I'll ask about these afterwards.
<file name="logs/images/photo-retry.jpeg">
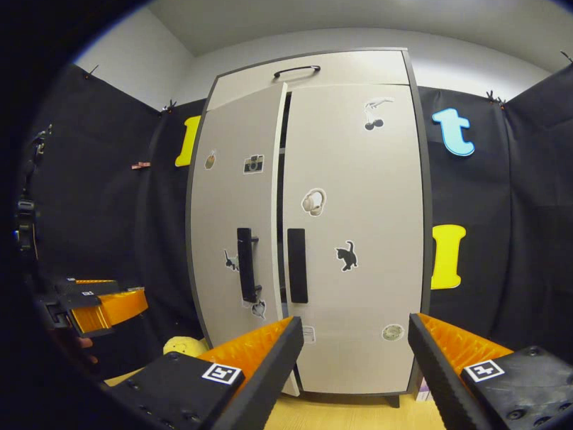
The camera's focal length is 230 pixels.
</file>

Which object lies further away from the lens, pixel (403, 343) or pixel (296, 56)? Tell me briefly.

My answer is pixel (296, 56).

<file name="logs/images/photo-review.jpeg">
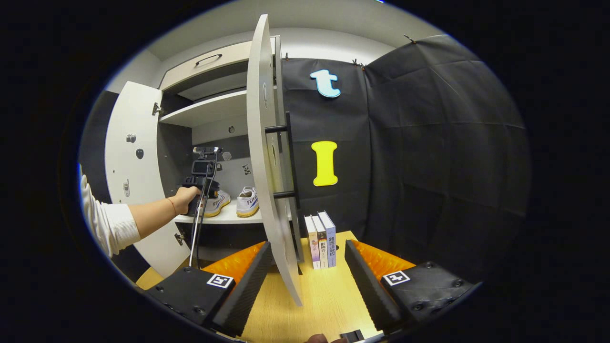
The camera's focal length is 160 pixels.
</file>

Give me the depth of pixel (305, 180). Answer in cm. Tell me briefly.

The depth is 99 cm.

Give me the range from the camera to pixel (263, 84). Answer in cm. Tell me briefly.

It's about 18 cm away.

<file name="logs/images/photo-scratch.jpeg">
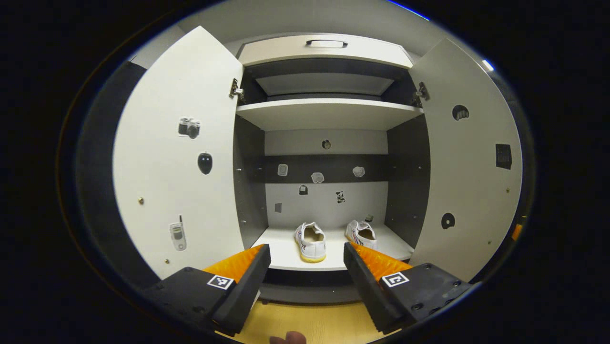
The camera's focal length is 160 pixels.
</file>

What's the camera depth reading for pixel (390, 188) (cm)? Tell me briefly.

Around 51 cm.

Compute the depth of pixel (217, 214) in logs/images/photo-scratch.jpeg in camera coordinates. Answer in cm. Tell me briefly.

25 cm or so.

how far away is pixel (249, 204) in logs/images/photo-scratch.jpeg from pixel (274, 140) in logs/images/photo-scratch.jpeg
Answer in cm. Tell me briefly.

roughly 29 cm

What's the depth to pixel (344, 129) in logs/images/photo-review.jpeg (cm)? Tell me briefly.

Looks like 98 cm.

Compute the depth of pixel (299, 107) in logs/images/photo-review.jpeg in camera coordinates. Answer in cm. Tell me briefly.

The camera is 90 cm from pixel (299, 107) in logs/images/photo-review.jpeg.

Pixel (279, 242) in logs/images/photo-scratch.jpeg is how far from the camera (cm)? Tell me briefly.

Roughly 46 cm from the viewpoint.

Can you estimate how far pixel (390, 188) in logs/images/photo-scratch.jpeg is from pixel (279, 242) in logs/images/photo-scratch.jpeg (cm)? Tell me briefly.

Straight line: 45 cm.

